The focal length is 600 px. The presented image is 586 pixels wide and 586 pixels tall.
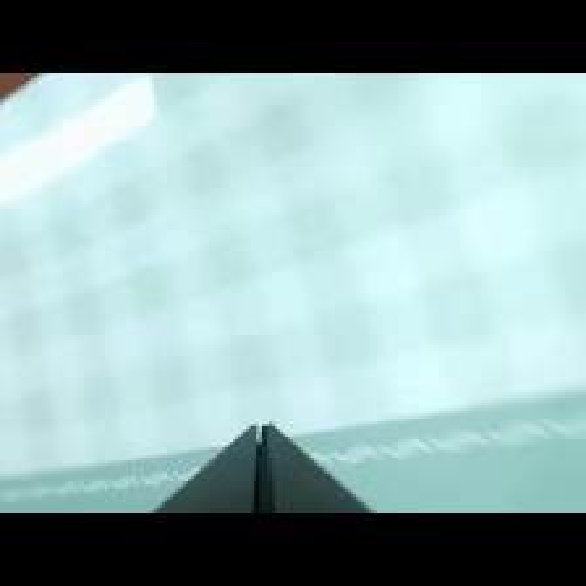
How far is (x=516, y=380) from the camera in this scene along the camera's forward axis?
1.226 feet

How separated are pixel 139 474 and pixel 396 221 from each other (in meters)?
0.299

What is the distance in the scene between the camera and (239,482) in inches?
5.81

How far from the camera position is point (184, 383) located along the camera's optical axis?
19.46 inches

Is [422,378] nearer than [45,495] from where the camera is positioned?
Yes

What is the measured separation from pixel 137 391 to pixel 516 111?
35.5 centimetres

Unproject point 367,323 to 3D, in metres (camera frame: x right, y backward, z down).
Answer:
(0.079, -0.419, -0.002)

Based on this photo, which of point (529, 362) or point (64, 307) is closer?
point (529, 362)

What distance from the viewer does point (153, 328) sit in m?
0.510

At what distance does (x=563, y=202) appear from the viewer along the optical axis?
359 mm

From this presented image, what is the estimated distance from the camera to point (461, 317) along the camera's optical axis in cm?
38.9

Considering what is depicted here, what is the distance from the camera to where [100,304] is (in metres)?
0.538

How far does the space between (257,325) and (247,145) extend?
13.9 centimetres

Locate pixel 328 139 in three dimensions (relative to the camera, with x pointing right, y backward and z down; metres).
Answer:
(0.053, -0.429, -0.133)

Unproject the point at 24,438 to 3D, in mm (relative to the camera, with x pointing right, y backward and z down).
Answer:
(-224, -586, 110)

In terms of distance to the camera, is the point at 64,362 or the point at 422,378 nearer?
the point at 422,378

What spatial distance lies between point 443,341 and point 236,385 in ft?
0.530

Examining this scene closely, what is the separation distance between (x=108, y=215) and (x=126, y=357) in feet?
0.416

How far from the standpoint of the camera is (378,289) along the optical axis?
16.34 inches

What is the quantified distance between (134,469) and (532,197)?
372 mm

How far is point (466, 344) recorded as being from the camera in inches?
15.27
